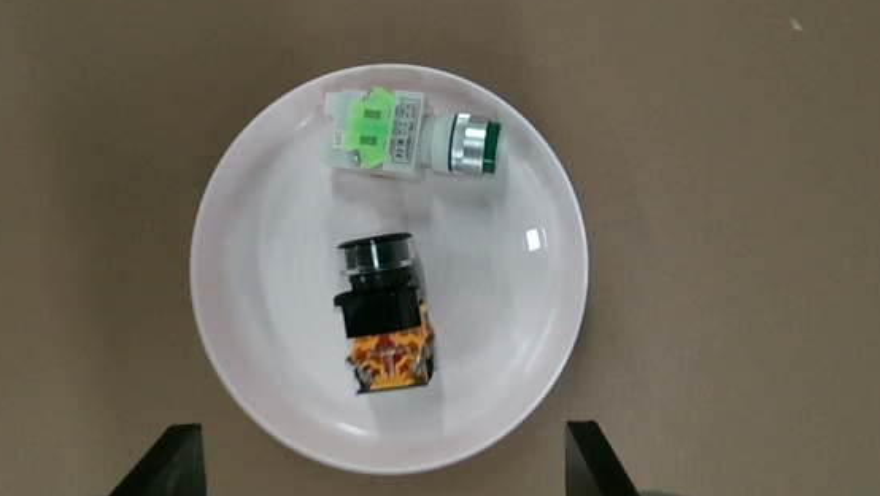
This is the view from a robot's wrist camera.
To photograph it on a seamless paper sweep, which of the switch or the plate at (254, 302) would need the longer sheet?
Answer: the plate
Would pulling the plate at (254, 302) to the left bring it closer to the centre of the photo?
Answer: no
